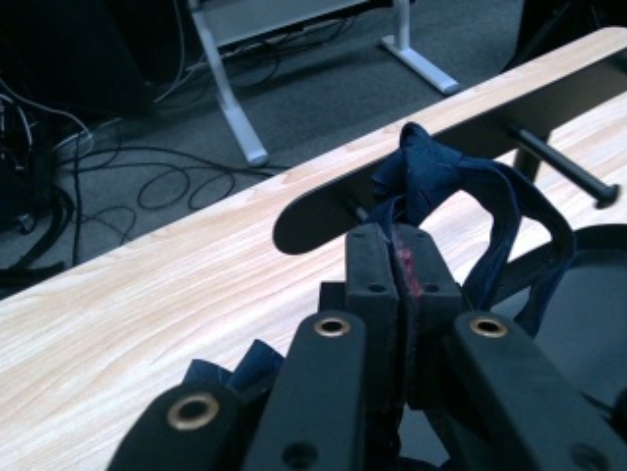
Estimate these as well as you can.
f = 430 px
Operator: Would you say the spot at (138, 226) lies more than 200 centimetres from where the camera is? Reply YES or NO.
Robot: NO
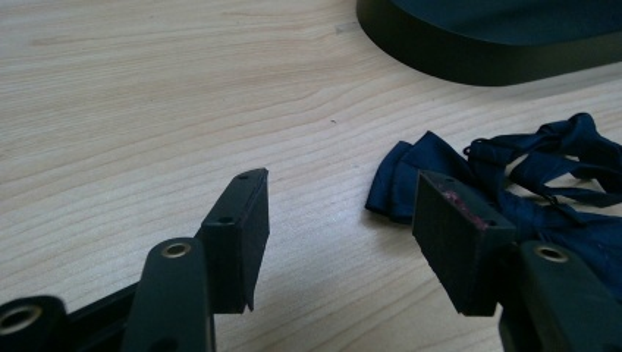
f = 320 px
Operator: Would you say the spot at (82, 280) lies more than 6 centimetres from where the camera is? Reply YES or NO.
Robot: YES
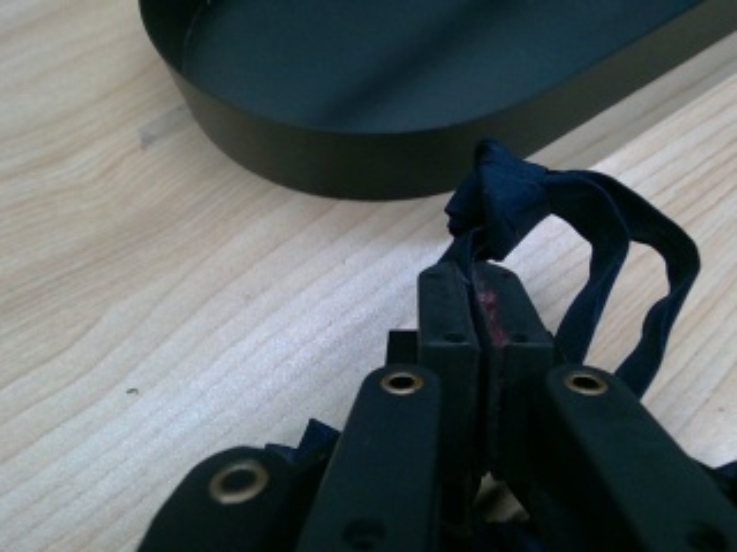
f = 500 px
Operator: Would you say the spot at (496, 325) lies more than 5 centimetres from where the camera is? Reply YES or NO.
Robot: YES
